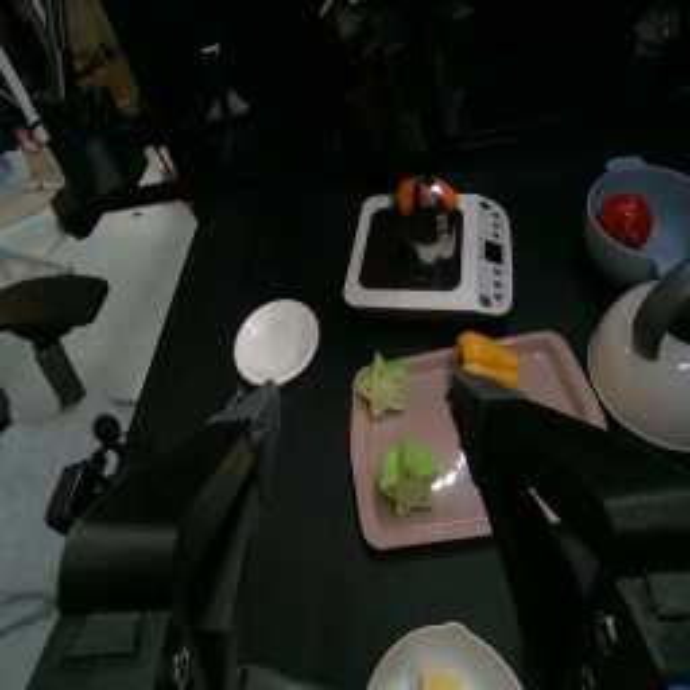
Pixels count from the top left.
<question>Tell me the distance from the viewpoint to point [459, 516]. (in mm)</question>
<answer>350 millimetres.</answer>
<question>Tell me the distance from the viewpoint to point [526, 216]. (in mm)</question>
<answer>546 millimetres.</answer>
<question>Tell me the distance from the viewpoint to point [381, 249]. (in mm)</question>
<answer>500 millimetres.</answer>
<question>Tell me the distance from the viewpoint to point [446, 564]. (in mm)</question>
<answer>330 millimetres.</answer>
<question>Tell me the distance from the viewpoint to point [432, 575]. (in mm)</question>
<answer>327 millimetres.</answer>
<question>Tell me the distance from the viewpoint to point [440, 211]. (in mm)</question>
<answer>420 millimetres.</answer>
